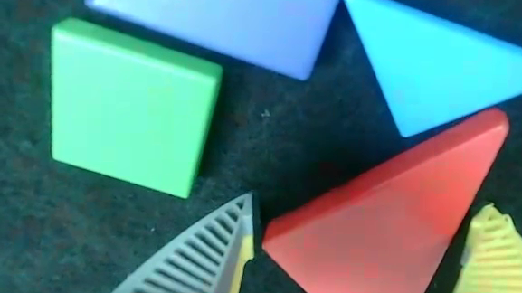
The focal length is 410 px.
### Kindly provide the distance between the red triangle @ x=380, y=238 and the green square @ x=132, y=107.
7.1 centimetres

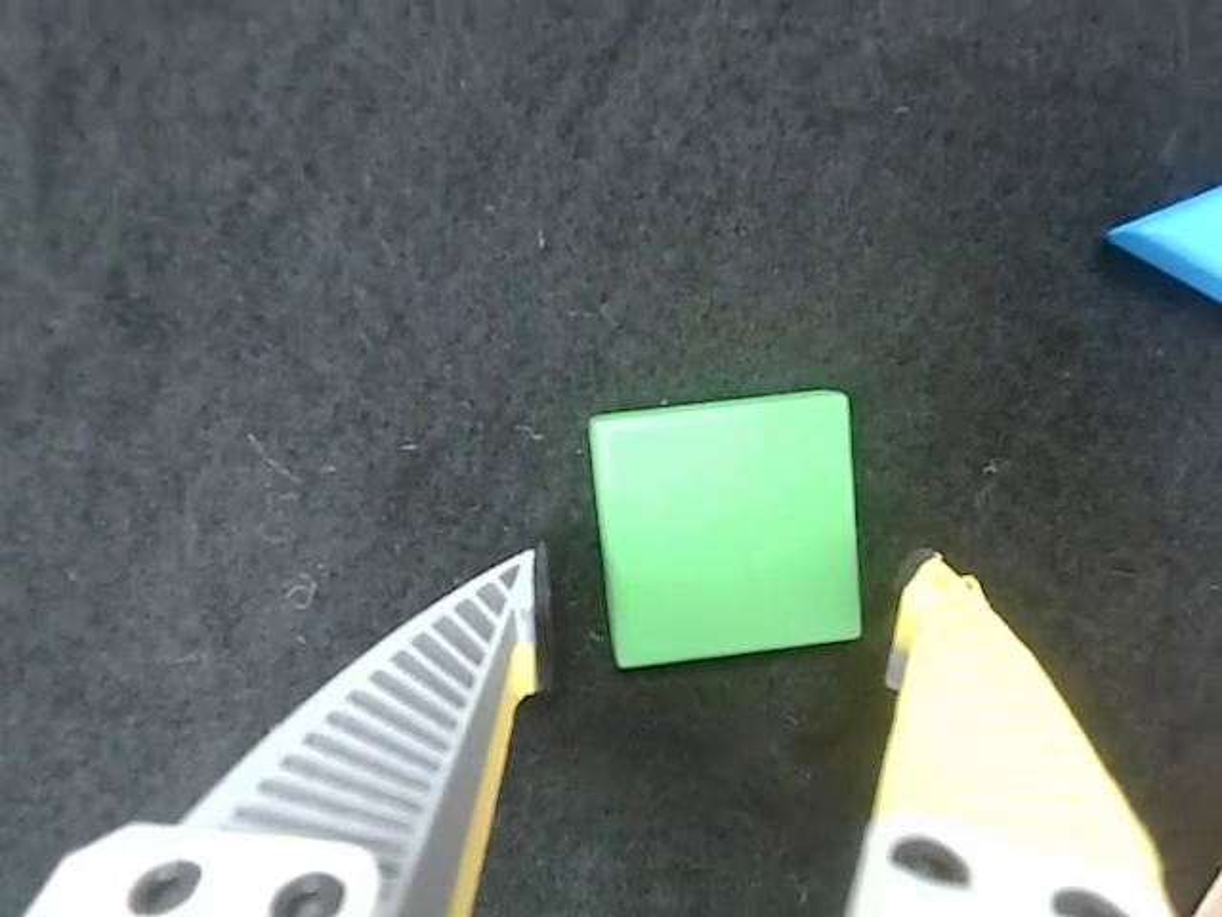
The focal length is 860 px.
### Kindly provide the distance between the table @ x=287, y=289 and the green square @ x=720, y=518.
7.3 centimetres

